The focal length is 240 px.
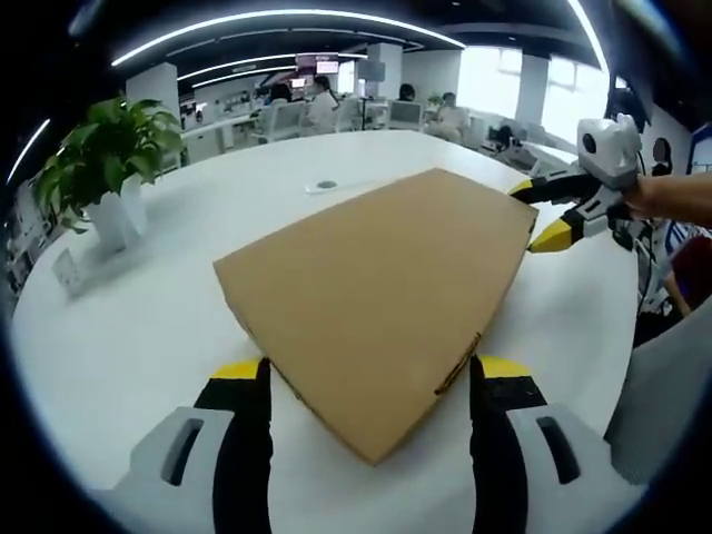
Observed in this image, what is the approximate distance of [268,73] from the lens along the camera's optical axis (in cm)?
430.6

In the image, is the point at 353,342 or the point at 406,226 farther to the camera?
the point at 406,226

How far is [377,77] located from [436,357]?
159.10 inches

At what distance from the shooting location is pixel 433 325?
0.108 metres

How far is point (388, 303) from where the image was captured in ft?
0.388

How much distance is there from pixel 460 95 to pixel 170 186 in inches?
225.13

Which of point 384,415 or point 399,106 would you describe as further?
point 399,106

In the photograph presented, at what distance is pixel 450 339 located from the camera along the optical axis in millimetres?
101

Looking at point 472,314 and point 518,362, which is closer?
point 472,314

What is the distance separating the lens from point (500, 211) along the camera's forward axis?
0.664ft

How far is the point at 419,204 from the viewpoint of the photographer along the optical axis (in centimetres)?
20.3

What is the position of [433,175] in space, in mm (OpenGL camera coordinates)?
(79, 97, -259)

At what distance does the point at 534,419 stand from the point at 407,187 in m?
0.218

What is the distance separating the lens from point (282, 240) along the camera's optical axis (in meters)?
0.154

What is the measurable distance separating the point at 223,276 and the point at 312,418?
121 mm

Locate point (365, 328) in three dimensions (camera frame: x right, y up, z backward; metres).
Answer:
(0.000, -0.033, -0.106)

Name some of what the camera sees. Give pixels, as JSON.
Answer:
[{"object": "table", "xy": [122, 346]}]

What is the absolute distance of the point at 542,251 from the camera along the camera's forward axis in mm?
183
